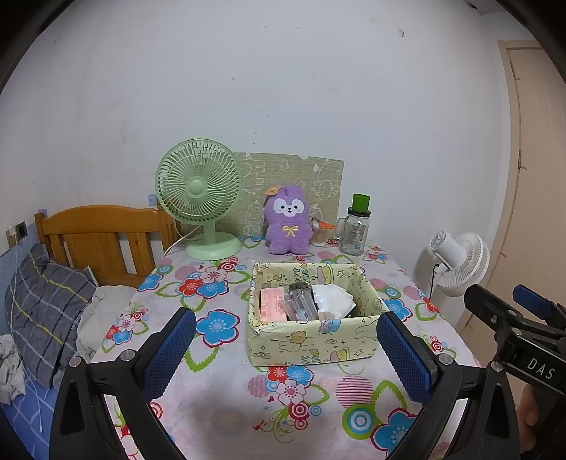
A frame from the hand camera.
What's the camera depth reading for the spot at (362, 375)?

10.9 inches

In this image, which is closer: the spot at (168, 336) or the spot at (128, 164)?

the spot at (168, 336)

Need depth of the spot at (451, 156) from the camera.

26.7 inches

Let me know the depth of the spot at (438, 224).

31.8 inches

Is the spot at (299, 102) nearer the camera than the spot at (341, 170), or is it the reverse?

the spot at (299, 102)

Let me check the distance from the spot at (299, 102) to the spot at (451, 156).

27.0 inches

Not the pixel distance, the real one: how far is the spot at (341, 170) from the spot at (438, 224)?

21.3 inches

